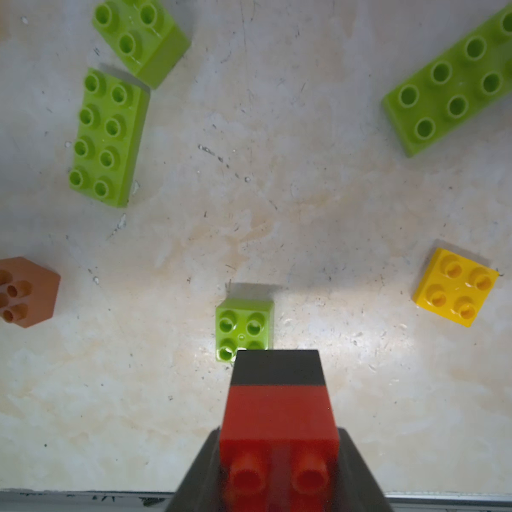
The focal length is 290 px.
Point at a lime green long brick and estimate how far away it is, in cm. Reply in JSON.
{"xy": [110, 137], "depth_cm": 16.0}
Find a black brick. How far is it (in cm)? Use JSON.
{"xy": [277, 365], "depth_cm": 9.6}
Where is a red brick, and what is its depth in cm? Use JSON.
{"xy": [277, 416], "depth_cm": 7.7}
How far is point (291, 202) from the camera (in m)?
0.168
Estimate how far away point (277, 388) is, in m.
0.087
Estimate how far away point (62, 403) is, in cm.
21.6
